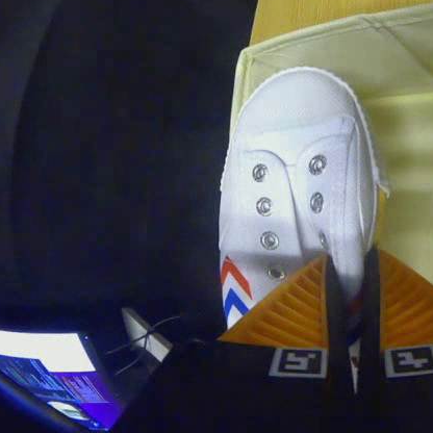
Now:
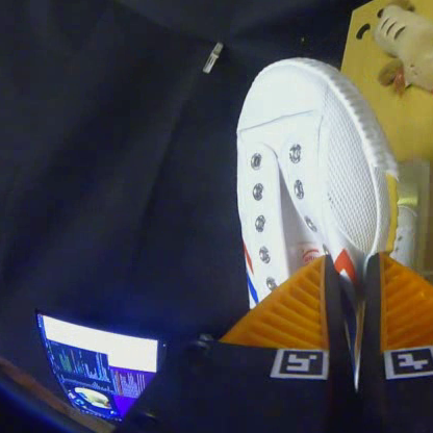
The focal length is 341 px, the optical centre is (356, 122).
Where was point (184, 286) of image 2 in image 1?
[83, 250]
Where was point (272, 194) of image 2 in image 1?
moved
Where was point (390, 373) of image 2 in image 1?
on the gripper
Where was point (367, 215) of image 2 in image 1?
moved
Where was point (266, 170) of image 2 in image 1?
moved
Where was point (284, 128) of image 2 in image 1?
moved
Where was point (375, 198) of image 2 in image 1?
moved
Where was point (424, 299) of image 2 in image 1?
on the gripper
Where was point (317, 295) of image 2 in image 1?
on the gripper
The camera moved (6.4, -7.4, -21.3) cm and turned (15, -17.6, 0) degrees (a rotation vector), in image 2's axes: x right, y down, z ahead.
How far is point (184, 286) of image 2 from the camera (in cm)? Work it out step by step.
Same point in image 1: (83, 250)
Lens distortion: too large to triangulate
Depth ≈ 77.8 cm
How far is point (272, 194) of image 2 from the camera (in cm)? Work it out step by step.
Same point in image 1: it moved, so can't triangulate
Depth ≈ 15.6 cm
